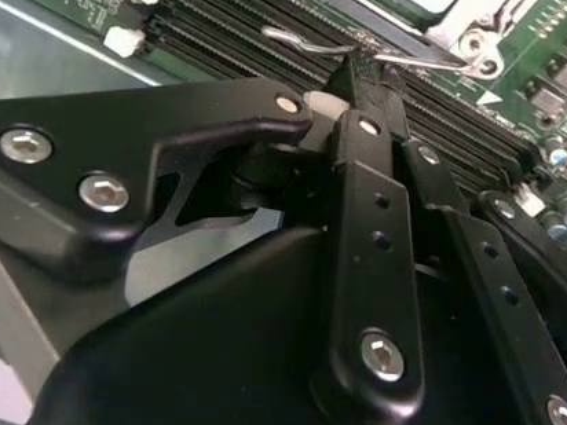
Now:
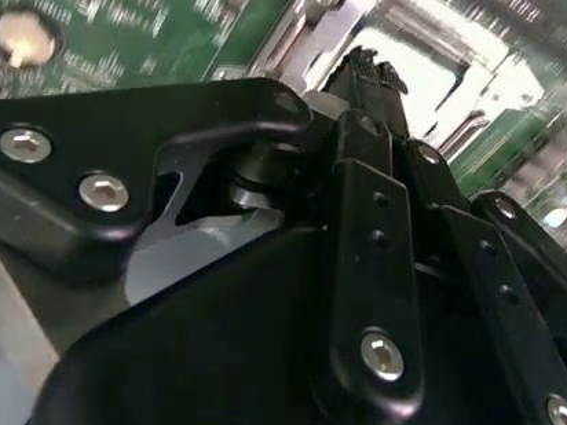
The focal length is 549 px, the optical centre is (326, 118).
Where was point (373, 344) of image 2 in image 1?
on the gripper
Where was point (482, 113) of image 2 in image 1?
out of view
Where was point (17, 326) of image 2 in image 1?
on the gripper
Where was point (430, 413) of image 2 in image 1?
on the gripper
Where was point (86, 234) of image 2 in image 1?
on the gripper
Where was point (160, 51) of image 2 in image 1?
out of view
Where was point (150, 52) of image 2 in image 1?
out of view
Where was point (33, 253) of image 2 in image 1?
on the gripper
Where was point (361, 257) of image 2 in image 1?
on the gripper
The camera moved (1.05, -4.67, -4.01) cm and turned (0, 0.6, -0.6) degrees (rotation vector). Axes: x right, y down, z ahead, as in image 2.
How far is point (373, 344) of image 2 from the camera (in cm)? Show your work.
Match in image 1: it moves with the camera, so can't triangulate
Depth by eye ≈ 6.4 cm
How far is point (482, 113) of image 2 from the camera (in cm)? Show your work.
Match in image 1: out of view, so can't triangulate
Depth by eye ≈ 19.7 cm
